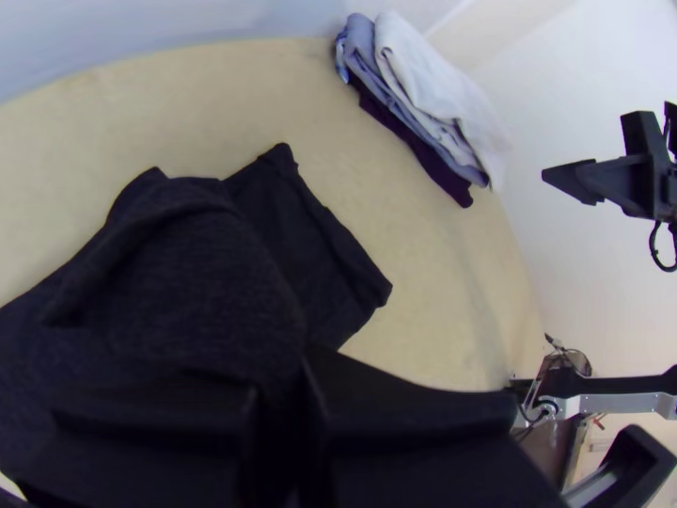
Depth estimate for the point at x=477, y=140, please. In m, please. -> Roughly 0.424 m from the viewpoint.
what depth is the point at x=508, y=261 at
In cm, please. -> 58.2 cm, roughly.
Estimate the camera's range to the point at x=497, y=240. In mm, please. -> Approximately 570 mm.
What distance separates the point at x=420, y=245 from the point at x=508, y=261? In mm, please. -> approx 283 mm
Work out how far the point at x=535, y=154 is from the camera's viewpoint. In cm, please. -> It's 142.9 cm away.
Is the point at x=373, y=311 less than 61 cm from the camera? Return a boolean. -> true
